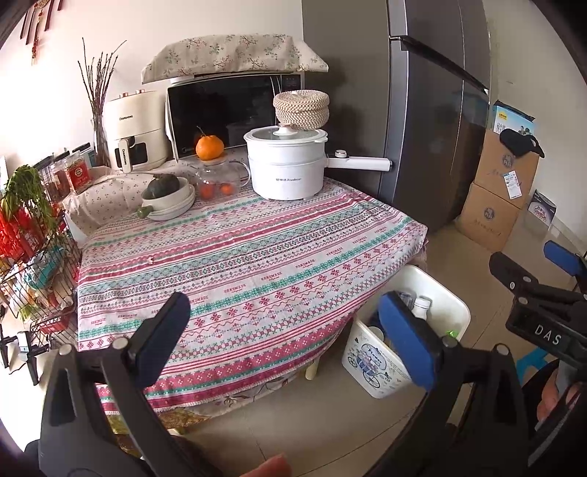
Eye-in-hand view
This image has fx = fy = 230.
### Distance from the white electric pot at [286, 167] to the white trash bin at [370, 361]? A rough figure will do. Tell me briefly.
The distance is about 19in.

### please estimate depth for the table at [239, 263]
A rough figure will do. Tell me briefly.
Its depth is about 17in.

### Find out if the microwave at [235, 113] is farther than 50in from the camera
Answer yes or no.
no

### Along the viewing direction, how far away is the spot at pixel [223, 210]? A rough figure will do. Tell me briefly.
I'd estimate 24in.

